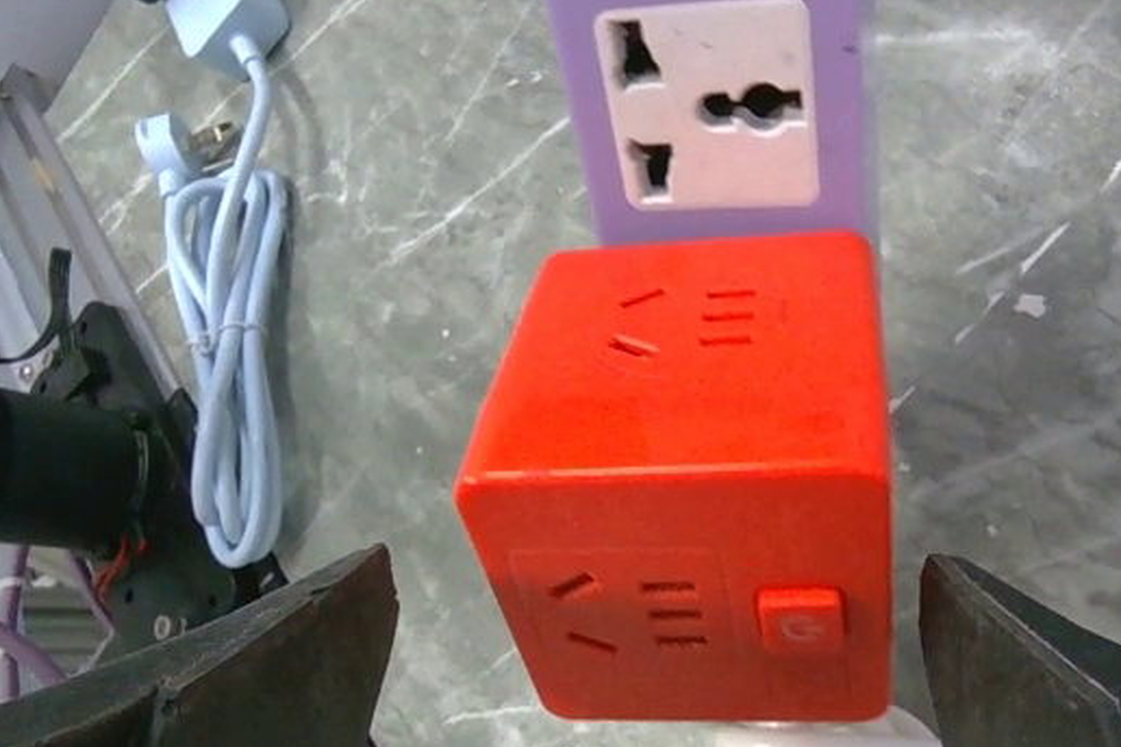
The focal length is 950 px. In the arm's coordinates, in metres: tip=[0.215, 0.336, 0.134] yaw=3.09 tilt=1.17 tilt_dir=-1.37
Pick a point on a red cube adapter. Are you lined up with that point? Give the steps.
Red cube adapter: pixel (674, 472)
Spot straight below the gripper: (658, 576)
Gap right in the image ≈ 0.019 m
Gap up in the image ≈ 0.010 m
Image right, in the arm's axes = (cos(yaw), sin(yaw)) = (cos(3.09), sin(3.09)) = (-0.999, 0.052)
Image up, in the arm's axes = (-sin(yaw), cos(yaw)) = (-0.052, -0.999)
Move = gap right × image right + gap up × image up = 0.019 × (-0.999, 0.052) + 0.010 × (-0.052, -0.999) = (-0.020, -0.009) m
New position = tip + move = (0.215, 0.336) + (-0.020, -0.009) = (0.195, 0.327) m
Distance to move = √((-0.020)² + (-0.009)²) = 0.022 m
Lined up (within 0.02 m)? 0.022 ≥ 0.02, so no
